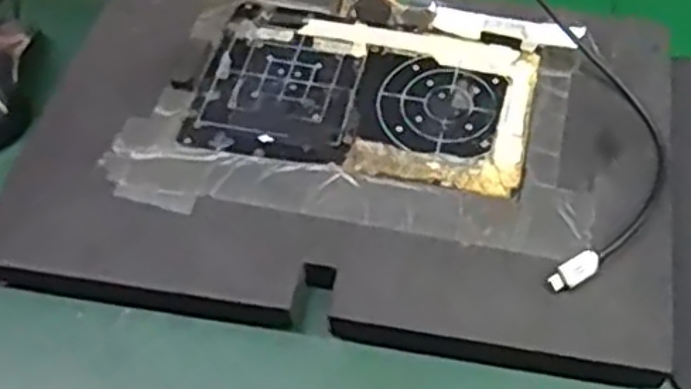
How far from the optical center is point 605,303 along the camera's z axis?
0.44 meters

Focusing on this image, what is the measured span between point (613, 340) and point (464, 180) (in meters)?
0.13

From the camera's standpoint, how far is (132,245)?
1.540ft

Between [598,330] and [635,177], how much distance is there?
0.330 feet

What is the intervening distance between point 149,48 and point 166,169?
3.67 inches

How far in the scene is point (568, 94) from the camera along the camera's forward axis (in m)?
0.52

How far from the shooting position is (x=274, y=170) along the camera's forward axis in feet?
1.64

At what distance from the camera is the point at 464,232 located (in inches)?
18.37

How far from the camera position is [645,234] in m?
0.45

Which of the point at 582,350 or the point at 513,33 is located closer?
the point at 582,350

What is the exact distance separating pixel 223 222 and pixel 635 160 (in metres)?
0.25

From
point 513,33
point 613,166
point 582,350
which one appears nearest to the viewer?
point 582,350

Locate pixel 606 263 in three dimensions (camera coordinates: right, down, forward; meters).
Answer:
(0.146, 0.039, 0.446)

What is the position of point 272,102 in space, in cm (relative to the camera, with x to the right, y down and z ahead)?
(-4.6, -5.9, 53.1)

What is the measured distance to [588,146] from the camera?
0.50 m

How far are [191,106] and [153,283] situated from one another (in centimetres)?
12.6

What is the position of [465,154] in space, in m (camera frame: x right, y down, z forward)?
(0.074, -0.024, 0.498)

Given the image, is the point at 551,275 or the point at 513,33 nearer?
the point at 551,275

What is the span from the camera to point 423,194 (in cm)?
48.4

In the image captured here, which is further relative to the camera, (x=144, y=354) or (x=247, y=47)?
(x=247, y=47)

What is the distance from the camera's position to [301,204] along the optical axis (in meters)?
0.48

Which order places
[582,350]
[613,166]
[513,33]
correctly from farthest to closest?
[513,33] → [613,166] → [582,350]

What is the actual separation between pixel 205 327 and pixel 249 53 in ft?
0.62
